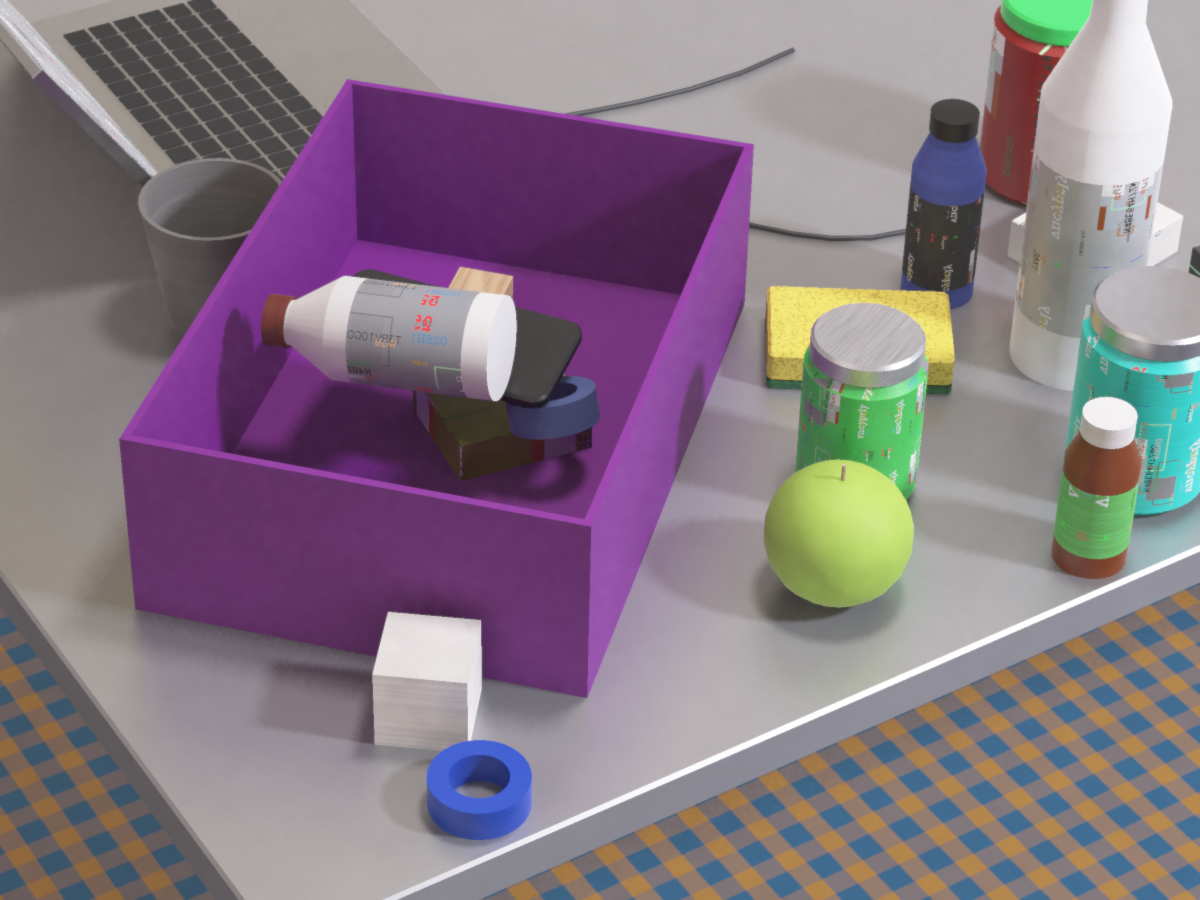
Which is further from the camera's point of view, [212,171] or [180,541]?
[212,171]

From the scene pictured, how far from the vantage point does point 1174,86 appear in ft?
7.25

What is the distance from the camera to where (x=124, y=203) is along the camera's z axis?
81.47 inches

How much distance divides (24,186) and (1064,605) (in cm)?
75.8

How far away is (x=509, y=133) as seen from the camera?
195.6 centimetres

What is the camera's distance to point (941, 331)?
6.331 feet

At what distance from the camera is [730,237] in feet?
6.22

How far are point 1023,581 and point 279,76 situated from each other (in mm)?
685

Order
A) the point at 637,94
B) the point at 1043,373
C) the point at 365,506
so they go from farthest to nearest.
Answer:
the point at 637,94 > the point at 1043,373 > the point at 365,506

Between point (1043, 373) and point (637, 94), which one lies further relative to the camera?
point (637, 94)

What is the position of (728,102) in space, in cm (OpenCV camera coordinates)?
(8.9, -24.0, 218.2)

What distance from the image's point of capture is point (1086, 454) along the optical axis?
174.7 cm

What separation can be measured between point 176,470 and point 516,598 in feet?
0.64

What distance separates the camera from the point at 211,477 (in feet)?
5.51

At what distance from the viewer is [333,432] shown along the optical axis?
1877mm

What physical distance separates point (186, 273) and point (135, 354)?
70mm

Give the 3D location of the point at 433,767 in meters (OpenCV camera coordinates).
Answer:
(-0.086, 0.164, 1.632)
